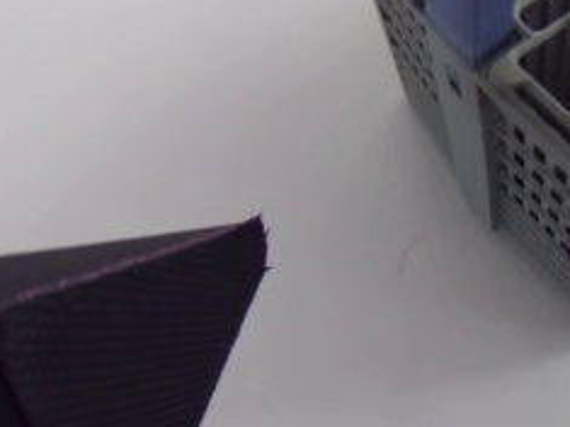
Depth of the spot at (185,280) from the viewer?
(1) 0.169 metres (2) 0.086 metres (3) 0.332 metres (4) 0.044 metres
2
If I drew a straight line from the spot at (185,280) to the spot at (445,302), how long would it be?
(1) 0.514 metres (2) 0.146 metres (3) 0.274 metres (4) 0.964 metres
2
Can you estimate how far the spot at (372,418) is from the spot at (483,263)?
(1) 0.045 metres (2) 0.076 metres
2
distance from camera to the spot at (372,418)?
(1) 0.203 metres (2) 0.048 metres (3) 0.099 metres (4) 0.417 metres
1
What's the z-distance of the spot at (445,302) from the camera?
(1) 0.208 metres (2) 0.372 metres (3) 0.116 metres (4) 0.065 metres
1
